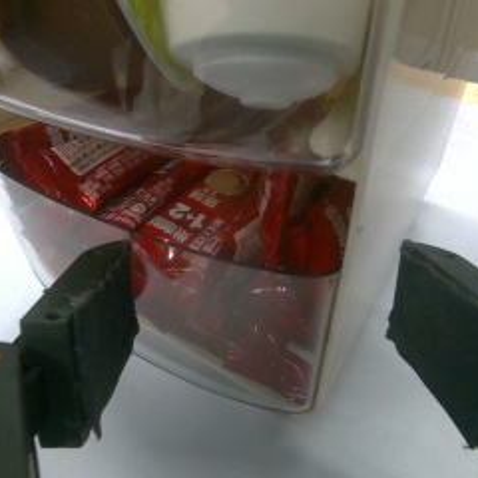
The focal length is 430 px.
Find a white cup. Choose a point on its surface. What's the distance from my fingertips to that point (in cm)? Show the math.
Where the fingertips would meet: at (258, 264), depth ≈ 11.2 cm
White cup: at (269, 50), depth ≈ 6.6 cm
Ahead = object depth − fingertip depth = 6.6 − 11.2 = -4.6 cm
Right of the fingertips ≈ -0.2 cm
Down from the fingertips ≈ -3.5 cm
Straight-line distance = √(ahead² + right² + down²) = √((-4.6)² + (-0.2)² + (-3.5)²) = 5.8 cm
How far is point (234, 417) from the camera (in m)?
0.148
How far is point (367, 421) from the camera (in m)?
0.145
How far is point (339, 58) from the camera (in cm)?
6.6
